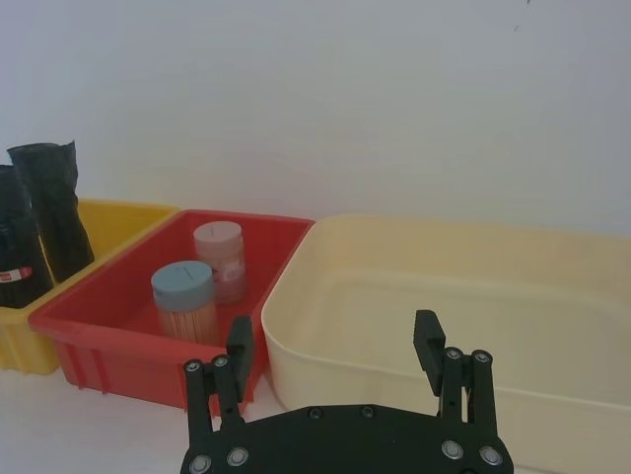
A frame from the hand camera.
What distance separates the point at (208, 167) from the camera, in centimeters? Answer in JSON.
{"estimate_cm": 52.3}
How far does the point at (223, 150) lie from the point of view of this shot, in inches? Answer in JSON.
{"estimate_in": 19.9}
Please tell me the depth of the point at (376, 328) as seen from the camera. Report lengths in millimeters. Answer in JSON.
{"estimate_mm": 369}
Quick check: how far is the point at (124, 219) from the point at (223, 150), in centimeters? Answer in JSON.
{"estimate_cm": 15.7}
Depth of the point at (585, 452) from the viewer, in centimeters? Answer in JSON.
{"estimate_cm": 21.8}
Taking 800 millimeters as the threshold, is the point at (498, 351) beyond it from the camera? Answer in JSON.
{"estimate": false}
